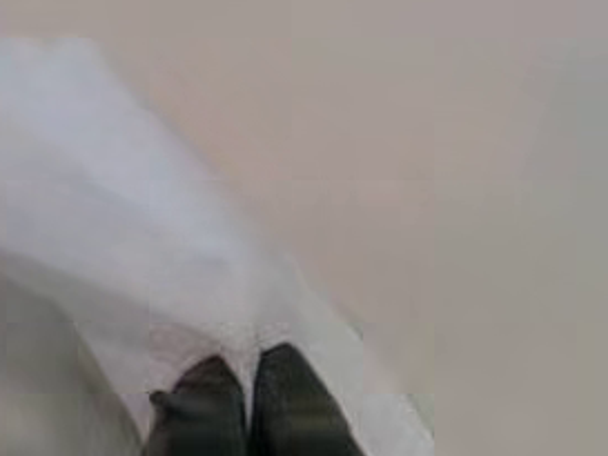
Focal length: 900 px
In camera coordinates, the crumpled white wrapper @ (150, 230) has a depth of 5.1 inches.
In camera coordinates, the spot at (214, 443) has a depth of 3.0 inches.
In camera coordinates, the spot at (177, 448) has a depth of 3.0 inches.
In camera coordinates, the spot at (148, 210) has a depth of 5.3 inches.
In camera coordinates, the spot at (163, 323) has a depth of 4.5 inches.
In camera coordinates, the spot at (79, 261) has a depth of 5.5 inches.
